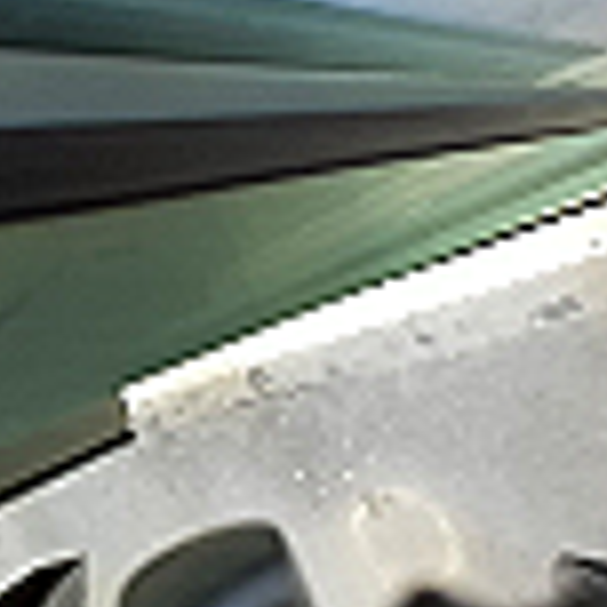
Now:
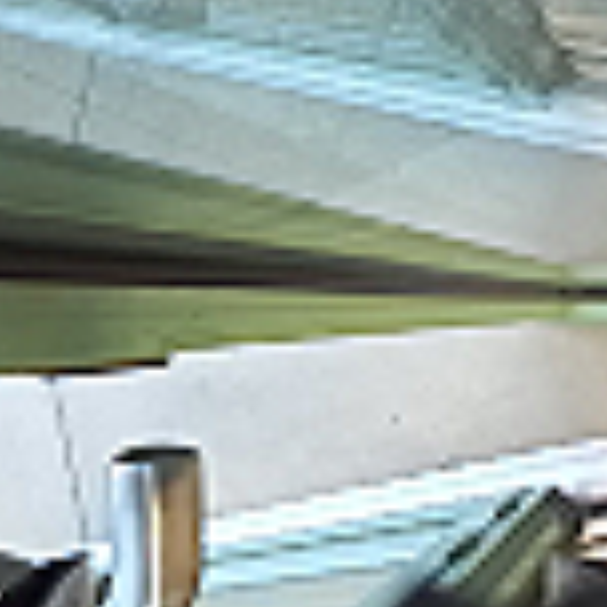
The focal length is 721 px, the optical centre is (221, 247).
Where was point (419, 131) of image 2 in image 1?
out of view
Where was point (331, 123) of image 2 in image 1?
out of view
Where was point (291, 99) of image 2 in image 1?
out of view
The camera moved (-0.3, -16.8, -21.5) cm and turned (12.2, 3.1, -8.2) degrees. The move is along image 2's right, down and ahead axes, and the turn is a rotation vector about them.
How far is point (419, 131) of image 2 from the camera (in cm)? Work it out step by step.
In image 1: out of view, so can't triangulate
Depth ≈ 114.7 cm
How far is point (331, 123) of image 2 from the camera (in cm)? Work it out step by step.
In image 1: out of view, so can't triangulate
Depth ≈ 124.3 cm
